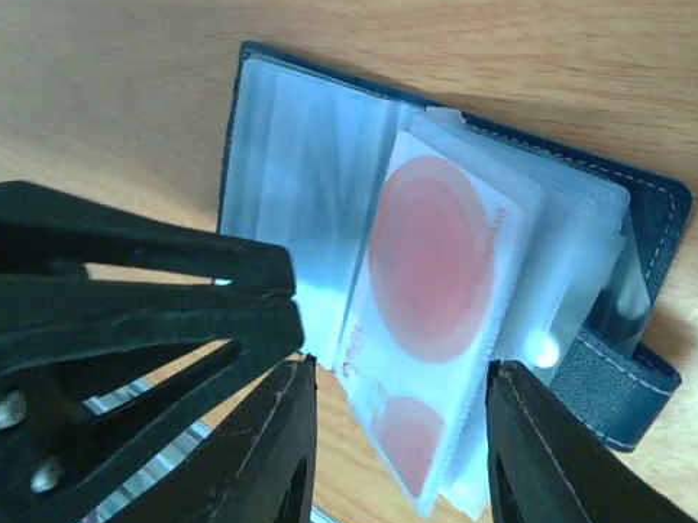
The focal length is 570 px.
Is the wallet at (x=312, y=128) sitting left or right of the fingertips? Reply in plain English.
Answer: In this image, the wallet at (x=312, y=128) sits on the gripper's left.
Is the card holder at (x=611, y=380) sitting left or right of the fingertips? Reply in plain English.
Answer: In this image, the card holder at (x=611, y=380) sits on the gripper's right.
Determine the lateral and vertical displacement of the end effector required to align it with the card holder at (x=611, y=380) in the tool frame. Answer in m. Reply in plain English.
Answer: The sideways and vertical offset from the gripper's axis to the card holder at (x=611, y=380) is 0.047 metres right and 0.022 metres down.
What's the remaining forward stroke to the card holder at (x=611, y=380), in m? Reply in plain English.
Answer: Depth-wise, along the approach, the card holder at (x=611, y=380) lies in front of the fingers by 0.024 metres.
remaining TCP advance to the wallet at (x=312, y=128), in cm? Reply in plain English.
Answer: The approach depth from the fingertips to the wallet at (x=312, y=128) is about 10.5 centimetres.
